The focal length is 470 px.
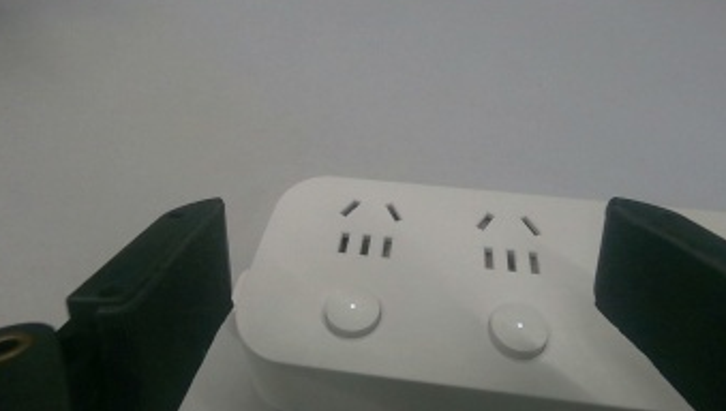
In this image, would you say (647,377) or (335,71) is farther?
(335,71)

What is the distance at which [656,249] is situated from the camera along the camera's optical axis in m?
0.079

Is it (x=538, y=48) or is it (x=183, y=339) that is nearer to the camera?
(x=183, y=339)

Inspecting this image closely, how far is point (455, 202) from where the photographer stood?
149mm

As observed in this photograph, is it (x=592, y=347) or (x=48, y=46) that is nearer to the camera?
(x=592, y=347)

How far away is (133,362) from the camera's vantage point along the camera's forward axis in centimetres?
6.1

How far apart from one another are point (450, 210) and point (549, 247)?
0.031 m

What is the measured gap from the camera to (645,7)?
32.8cm

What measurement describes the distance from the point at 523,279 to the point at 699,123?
171 millimetres

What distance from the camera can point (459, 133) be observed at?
0.732 ft

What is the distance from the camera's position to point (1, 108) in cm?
23.7

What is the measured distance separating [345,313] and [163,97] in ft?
0.593

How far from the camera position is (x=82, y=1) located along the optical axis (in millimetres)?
329

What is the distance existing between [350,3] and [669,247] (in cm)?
30.0

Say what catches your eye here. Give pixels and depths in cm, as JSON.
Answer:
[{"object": "power strip", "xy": [463, 298], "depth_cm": 12.5}]

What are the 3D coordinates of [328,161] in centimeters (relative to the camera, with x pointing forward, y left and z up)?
(20.9, 1.5, 2.0)

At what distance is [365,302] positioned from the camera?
0.402 ft

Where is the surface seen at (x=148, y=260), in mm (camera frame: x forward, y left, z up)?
(71, 33, -8)
